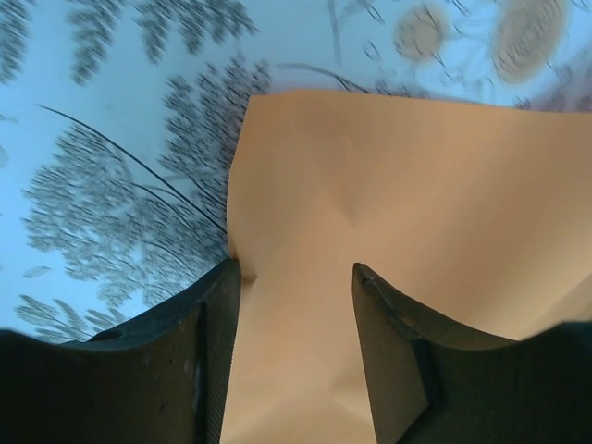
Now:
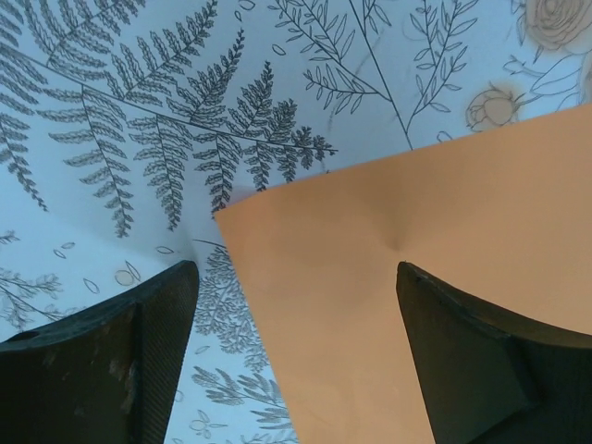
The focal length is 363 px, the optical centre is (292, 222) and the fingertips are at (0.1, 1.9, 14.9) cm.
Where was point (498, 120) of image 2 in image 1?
[423, 50]
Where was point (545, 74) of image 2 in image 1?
[467, 10]
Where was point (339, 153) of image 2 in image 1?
[261, 35]
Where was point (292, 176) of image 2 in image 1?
[196, 48]
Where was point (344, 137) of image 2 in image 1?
[268, 15]
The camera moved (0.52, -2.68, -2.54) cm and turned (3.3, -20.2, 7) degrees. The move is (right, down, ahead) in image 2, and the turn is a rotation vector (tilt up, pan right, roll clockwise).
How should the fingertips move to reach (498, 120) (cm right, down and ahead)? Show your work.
Same point in image 1: (423, 50)
Lens distortion: small
Without the rotation = (423, 50) rotated by (-3.3, 20.2, -7) degrees = (562, 17)
Parallax in y = 17 - 120 = -103 px
Pixels from centre = 17 - 222 = -205 px
Depth = (focal length · move down - pixels from centre · move ahead) / parallax = (363 · (-2.68) - (-205) · (-2.54)) / (-103) = (-972.84 - 520.7) / (-103) = -1493.54 / (-103) = 14.5 cm
Right of the camera = (x - centre x) · depth / focal length = (498 - 292) · 14.5 / 363 = 8.2 cm
Down from the camera = (y - centre y) · depth / focal length = (120 - 222) · 14.5 / 363 = -4.1 cm
From the fingertips = (right, down, depth) - fingertips = (8.2, -4.1, 14.5) - (0.1, 1.9, 14.9) = (8.1, -6.0, -0.4) cm
Would closing now pinch that exact spot? no
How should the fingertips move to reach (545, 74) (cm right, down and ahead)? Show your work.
Same point in image 1: (467, 10)
Lens distortion: small
Without the rotation = (467, 10) rotated by (-3.3, 20.2, -7) degrees = (617, -47)
Parallax in y = -47 - 74 = -121 px
Pixels from centre = -47 - 222 = -269 px
Depth = (focal length · move down - pixels from centre · move ahead) / parallax = (363 · (-2.68) - (-269) · (-2.54)) / (-121) = (-972.84 - 683.26) / (-121) = -1656.1 / (-121) = 13.7 cm
Right of the camera ≈ 9.7 cm
Down from the camera ≈ -5.7 cm
From the fingertips = (right, down, depth) - fingertips = (9.7, -5.7, 13.7) - (0.1, 1.9, 14.9) = (9.6, -7.6, -1.2) cm
Would closing now pinch that exact spot? no
